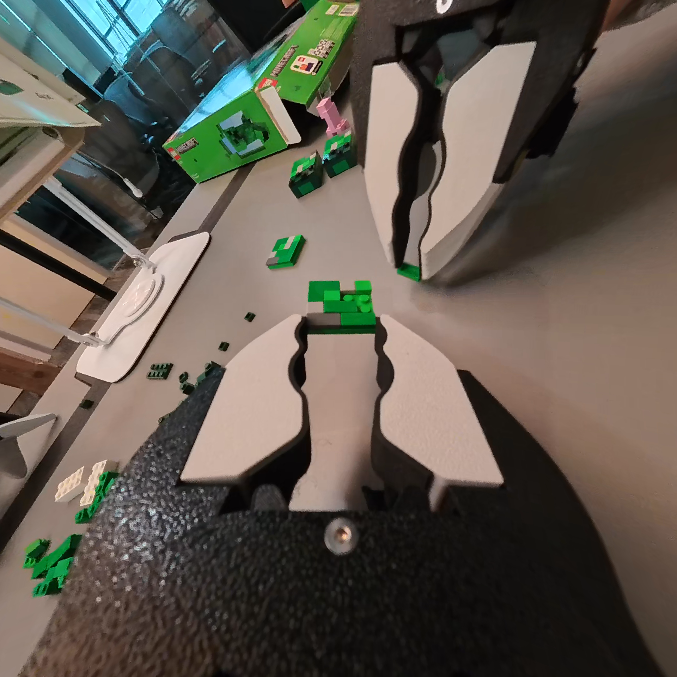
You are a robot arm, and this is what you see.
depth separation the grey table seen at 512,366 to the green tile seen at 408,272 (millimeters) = 39
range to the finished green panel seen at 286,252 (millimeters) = 264
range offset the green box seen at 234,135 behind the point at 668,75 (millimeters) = 257
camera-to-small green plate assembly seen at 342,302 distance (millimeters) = 137
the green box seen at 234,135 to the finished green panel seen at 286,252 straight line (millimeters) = 291
